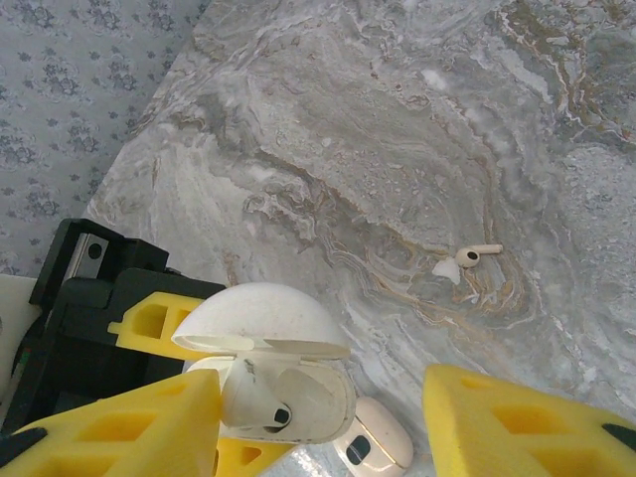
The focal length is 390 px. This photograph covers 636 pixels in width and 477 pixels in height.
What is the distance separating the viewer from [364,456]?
0.812 feet

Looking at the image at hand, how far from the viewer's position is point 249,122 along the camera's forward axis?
1.504 feet

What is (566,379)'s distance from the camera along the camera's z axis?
0.754 feet

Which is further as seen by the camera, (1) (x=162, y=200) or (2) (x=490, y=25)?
(1) (x=162, y=200)

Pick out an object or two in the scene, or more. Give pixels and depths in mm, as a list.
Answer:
- case (298,383): 102 mm

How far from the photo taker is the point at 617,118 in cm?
26.5

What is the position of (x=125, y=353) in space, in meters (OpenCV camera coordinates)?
(-0.073, 0.043, 0.146)

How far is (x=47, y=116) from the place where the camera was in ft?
1.810

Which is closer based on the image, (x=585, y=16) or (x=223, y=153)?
(x=585, y=16)

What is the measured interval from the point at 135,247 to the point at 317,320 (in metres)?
0.100

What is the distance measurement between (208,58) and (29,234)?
38.1 centimetres

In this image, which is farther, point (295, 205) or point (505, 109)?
point (295, 205)

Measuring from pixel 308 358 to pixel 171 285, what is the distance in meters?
0.054

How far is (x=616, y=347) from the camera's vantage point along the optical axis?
8.81 inches

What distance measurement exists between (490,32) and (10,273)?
2.326 feet

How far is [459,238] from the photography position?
29.0cm

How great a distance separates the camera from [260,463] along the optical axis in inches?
4.38

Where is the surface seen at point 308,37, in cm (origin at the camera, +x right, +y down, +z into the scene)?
(-1.3, -24.0, 46.0)
